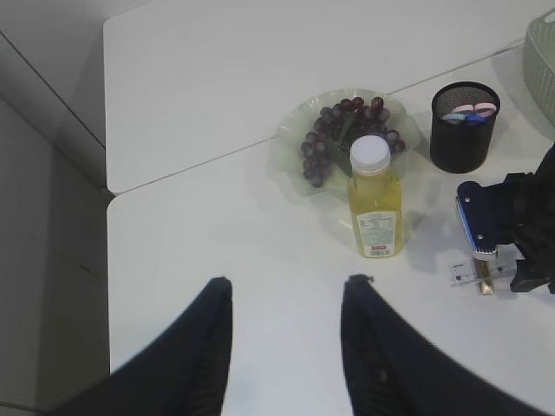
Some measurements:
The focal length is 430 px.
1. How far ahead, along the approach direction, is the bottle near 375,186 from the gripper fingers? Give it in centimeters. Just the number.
32.5
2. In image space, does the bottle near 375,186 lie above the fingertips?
Yes
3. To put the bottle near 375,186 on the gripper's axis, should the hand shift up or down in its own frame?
down
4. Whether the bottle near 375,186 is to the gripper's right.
Yes
